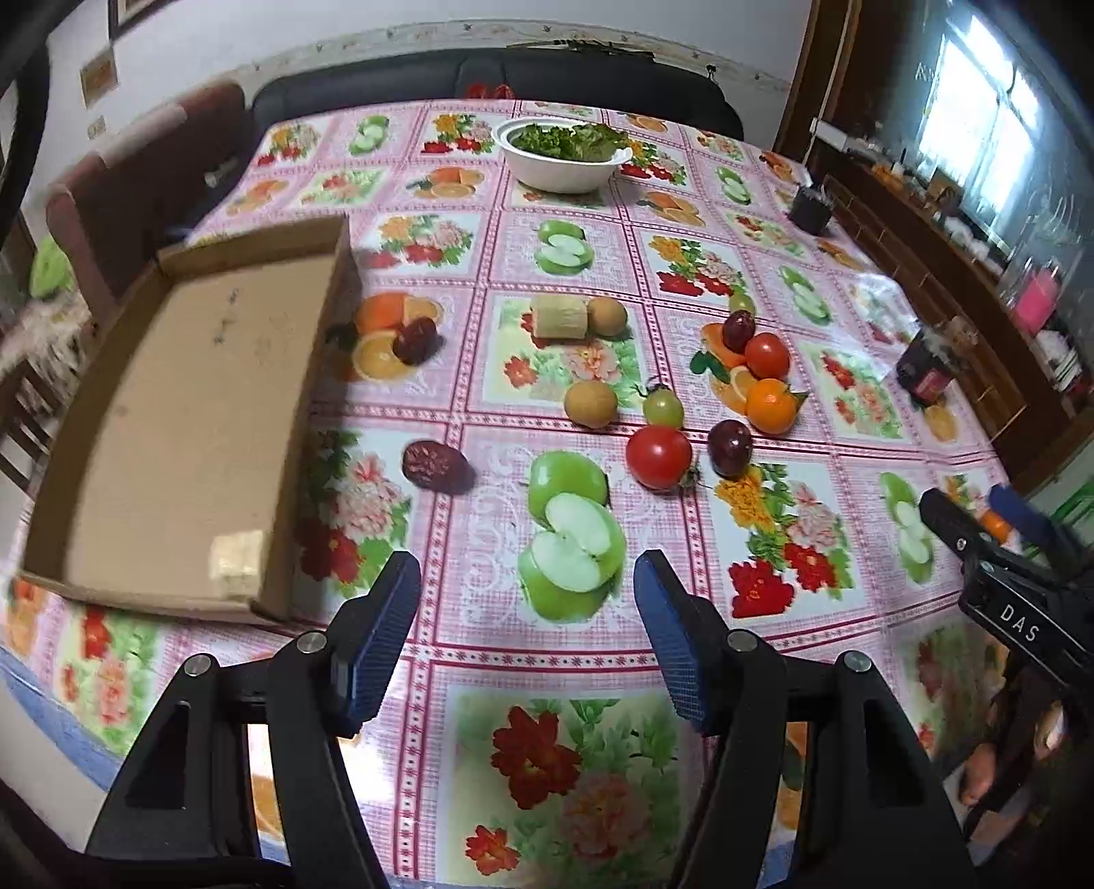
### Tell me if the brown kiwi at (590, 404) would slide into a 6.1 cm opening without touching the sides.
Yes

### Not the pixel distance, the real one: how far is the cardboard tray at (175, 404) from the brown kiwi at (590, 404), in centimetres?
26.4

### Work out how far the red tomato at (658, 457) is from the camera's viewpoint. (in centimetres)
19.1

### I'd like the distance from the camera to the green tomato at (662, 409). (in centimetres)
21.7

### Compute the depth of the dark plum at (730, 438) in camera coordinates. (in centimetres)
20.2

